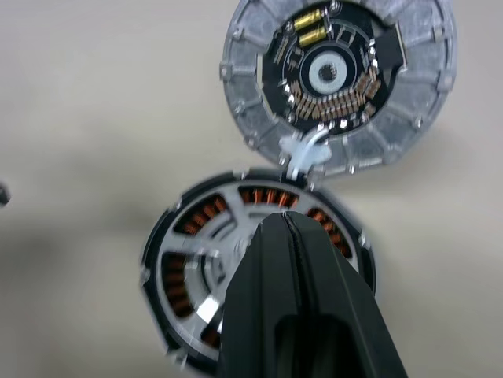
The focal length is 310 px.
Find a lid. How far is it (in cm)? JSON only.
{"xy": [335, 86], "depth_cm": 13.2}
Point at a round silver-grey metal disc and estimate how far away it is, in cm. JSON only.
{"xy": [423, 86], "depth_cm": 11.8}
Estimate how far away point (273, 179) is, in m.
0.14
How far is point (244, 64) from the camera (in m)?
0.14
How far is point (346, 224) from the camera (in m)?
0.13
